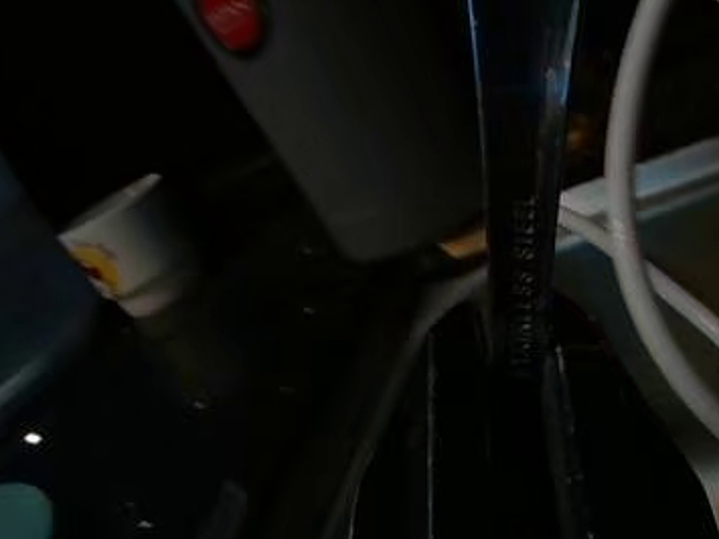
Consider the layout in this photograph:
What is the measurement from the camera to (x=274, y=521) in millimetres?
327

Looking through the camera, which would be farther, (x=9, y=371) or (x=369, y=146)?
(x=9, y=371)

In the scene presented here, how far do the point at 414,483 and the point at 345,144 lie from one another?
0.36 m

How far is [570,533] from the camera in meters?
0.07

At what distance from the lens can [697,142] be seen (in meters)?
0.40

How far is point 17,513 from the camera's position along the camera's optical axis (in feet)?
1.29

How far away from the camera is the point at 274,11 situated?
0.39 m

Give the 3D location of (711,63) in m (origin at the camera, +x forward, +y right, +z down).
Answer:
(0.440, 0.202, -0.118)

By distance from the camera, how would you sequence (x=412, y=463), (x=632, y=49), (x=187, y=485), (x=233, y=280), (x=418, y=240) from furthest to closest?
1. (x=233, y=280)
2. (x=418, y=240)
3. (x=187, y=485)
4. (x=632, y=49)
5. (x=412, y=463)

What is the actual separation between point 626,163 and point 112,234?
40.1 centimetres

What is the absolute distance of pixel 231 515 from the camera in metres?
0.34

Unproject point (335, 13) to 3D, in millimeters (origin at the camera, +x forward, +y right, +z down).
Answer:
(397, -12, -128)

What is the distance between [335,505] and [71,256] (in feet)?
1.14

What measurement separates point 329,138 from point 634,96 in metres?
0.18

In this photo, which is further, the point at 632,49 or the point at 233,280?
the point at 233,280

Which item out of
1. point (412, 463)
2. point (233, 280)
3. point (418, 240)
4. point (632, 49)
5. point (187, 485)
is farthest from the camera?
point (233, 280)

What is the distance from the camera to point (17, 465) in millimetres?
518

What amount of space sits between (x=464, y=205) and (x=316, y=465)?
163mm

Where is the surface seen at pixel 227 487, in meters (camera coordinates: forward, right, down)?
(0.355, -0.054, 0.090)

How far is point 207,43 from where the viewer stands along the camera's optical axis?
41.8cm

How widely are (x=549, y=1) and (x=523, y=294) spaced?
0.03 metres

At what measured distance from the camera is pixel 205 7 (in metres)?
0.40

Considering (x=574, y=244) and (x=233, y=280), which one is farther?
(x=233, y=280)
